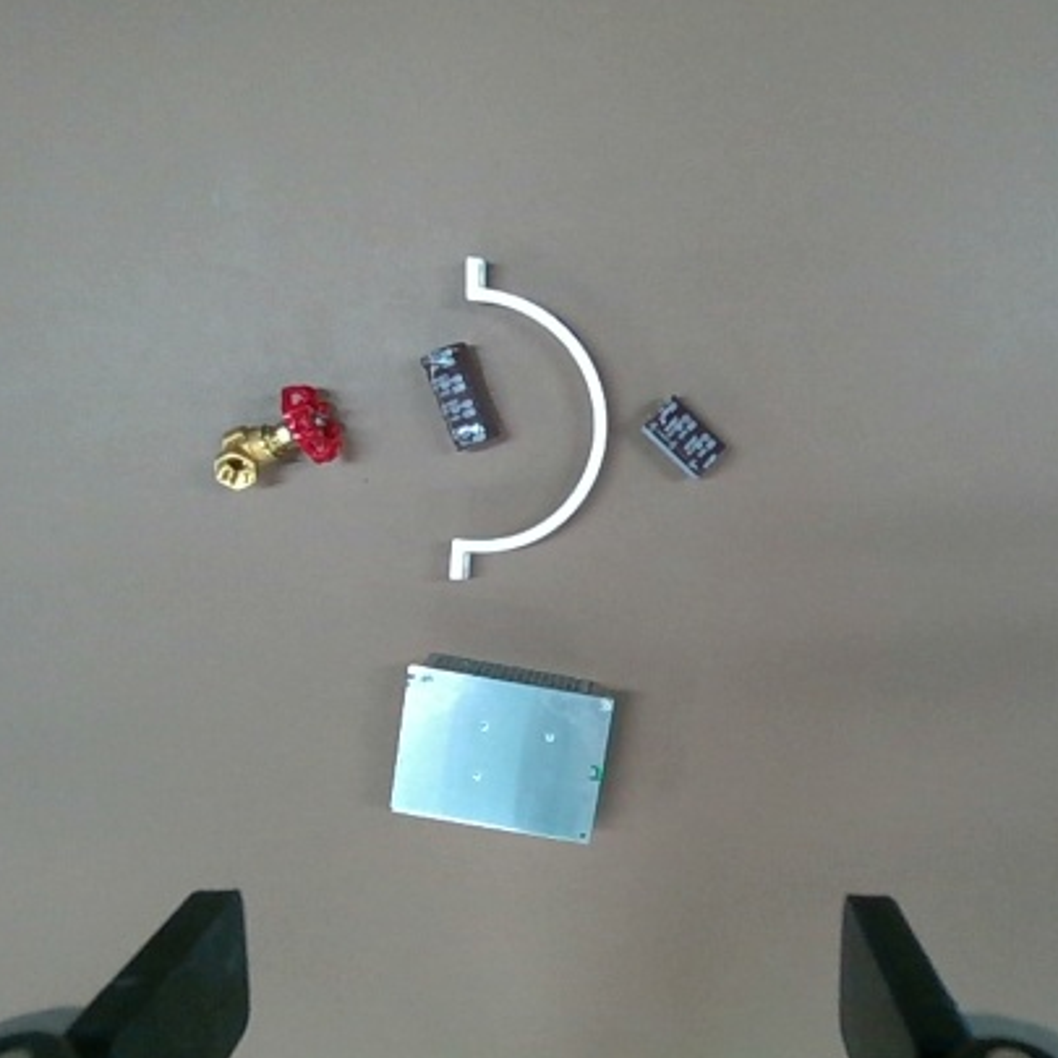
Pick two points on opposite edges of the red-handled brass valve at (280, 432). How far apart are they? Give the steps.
True size ≈ 7.4 cm
Opposite edges: (221, 452), (335, 415)
Apparent size = √((335 − 221)² + (452 − 415)²) = 120 px
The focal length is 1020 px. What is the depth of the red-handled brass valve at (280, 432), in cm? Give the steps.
Distance from the camera = focal length × true size / apparent size = 1020 × 7.4 / 120 = 62.9 cm
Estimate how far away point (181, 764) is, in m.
0.686
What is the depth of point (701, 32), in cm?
60.8
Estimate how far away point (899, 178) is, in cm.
61.8
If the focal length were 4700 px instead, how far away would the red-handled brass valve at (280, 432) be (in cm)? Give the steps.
Distance from the camera = focal length × true size / apparent size = 4700 × 7.4 / 120 = 289.8 cm
